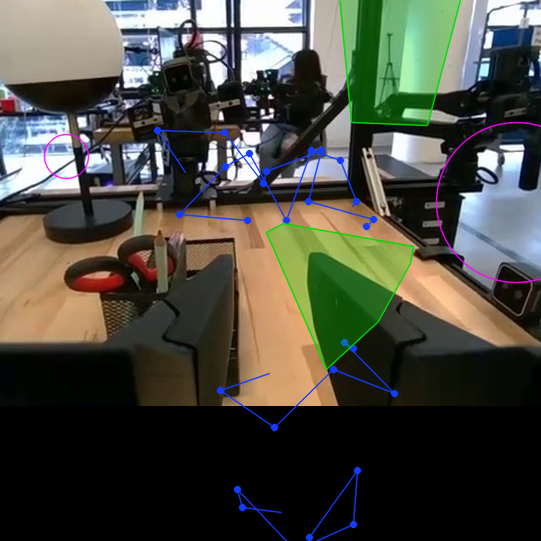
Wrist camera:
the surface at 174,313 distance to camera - 3 inches
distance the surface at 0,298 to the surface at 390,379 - 21 inches
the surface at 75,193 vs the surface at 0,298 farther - the surface at 75,193
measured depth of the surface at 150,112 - 23 inches
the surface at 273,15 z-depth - 154 inches
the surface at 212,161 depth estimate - 40 inches
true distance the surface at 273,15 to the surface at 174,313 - 170 inches
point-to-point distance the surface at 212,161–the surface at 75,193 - 15 inches
